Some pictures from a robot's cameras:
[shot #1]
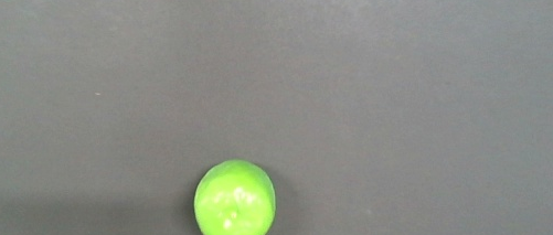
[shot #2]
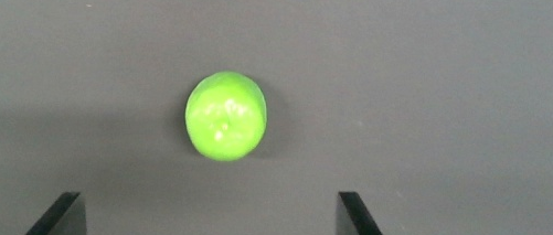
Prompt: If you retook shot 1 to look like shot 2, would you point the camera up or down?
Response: Down

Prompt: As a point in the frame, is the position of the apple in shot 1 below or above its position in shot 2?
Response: Below

